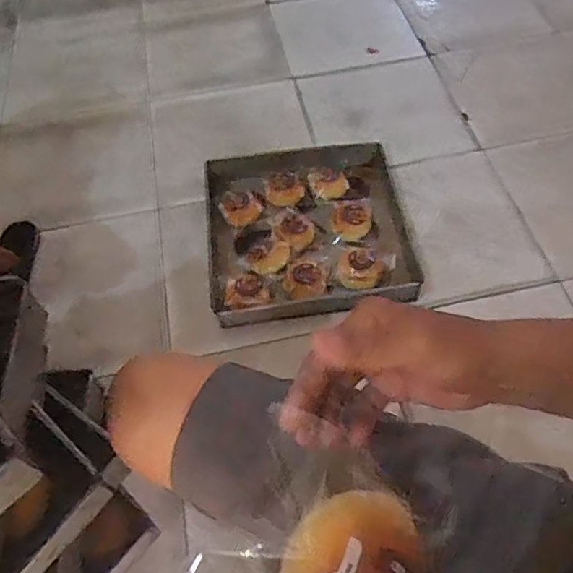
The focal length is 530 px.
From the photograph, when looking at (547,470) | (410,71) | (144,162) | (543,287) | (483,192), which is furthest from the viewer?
(410,71)

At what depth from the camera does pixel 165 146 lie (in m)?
1.31

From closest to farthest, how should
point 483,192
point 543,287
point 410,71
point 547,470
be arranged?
point 547,470, point 543,287, point 483,192, point 410,71

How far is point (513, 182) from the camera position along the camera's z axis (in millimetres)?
1196

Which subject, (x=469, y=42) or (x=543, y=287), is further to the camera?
(x=469, y=42)

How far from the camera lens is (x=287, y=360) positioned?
1.02 metres

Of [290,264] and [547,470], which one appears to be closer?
[547,470]

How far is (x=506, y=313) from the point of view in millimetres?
1069

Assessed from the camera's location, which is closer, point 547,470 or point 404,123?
point 547,470

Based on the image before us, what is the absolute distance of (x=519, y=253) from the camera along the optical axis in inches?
43.47

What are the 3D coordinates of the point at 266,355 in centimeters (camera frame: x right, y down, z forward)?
(-3.8, 13.2, 102.5)

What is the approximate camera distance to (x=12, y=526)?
1.782 ft

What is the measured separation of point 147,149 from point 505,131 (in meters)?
0.90

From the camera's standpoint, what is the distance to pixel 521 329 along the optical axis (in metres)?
0.34

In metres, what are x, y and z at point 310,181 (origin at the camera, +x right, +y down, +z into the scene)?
(0.054, -0.234, 1.189)

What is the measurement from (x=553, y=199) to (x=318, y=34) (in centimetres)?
74.5

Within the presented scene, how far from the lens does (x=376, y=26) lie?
1480mm

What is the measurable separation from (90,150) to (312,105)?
2.124 feet

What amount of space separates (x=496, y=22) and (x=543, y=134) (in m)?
0.45

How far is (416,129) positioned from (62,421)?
4.176 ft

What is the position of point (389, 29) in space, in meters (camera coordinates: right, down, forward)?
(0.290, -0.726, 1.490)

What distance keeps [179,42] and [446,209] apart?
3.387 ft

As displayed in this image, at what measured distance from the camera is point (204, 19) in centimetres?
161.1
